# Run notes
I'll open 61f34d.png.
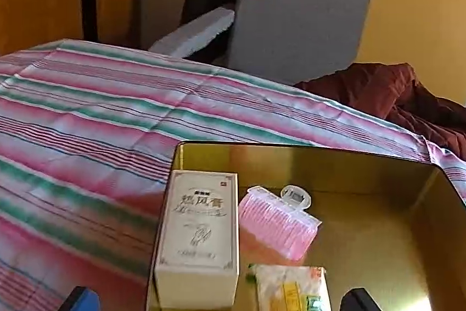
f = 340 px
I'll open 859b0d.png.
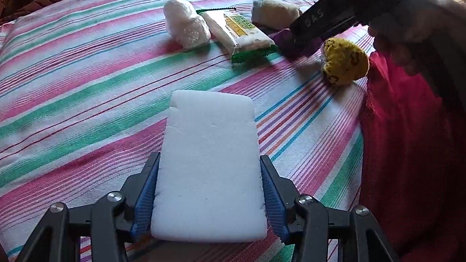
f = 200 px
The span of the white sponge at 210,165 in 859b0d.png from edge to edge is 5.4 cm.
